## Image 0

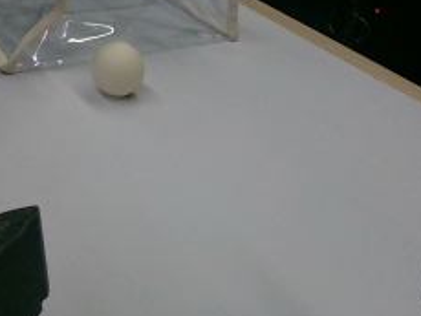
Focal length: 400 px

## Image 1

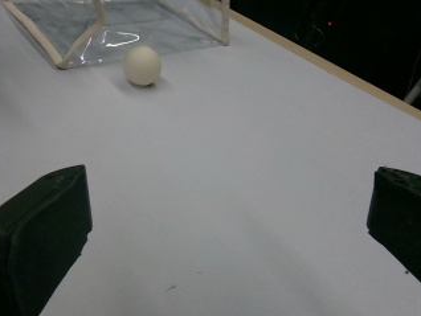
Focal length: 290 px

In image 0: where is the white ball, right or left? Left
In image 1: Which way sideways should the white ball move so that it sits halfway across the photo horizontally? Right
